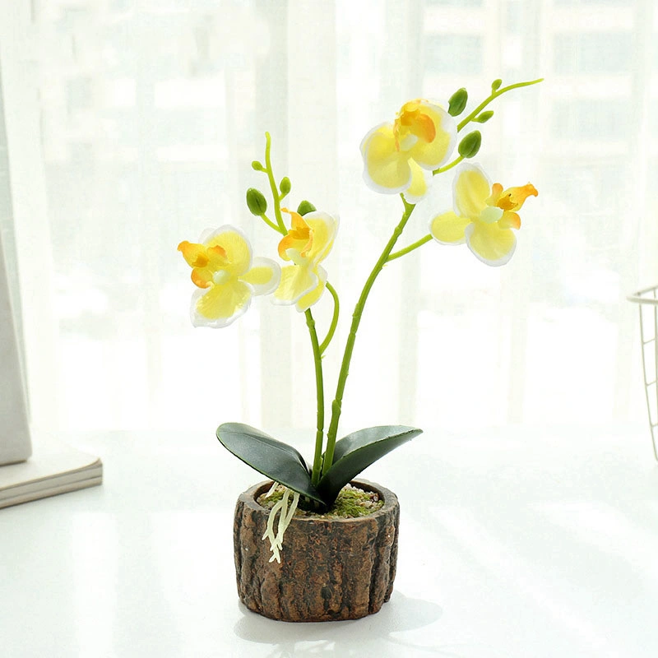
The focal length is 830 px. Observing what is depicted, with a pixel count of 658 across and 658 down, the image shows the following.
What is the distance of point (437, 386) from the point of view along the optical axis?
158cm

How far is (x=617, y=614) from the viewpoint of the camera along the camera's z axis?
60 centimetres

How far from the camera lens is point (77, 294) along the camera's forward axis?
1.53m

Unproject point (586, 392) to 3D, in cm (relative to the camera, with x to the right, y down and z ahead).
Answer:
(50, 12, 161)

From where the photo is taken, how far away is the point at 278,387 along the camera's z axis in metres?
1.51

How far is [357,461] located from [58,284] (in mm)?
1092

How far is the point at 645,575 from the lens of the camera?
66 centimetres

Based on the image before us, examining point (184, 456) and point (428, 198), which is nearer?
point (184, 456)

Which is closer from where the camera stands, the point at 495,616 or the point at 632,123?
the point at 495,616

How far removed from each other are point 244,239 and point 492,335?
1.10 meters

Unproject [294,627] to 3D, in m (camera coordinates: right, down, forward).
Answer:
(-0.02, 0.21, 0.58)

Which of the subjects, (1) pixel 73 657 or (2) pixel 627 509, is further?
(2) pixel 627 509

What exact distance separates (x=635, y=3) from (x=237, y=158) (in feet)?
2.49

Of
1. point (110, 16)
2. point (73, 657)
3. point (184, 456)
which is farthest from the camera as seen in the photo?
point (110, 16)

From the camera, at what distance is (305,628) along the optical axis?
578 mm

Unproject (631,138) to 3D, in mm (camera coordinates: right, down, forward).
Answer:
(547, -345, 1500)

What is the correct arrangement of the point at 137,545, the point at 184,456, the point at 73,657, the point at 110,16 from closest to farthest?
1. the point at 73,657
2. the point at 137,545
3. the point at 184,456
4. the point at 110,16

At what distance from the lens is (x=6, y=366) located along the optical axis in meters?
0.87

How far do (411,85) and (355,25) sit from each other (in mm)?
142

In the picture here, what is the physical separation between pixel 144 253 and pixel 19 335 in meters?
0.27

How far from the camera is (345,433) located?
141cm

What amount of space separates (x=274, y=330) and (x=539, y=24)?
71cm

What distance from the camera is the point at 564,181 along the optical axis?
60.0 inches
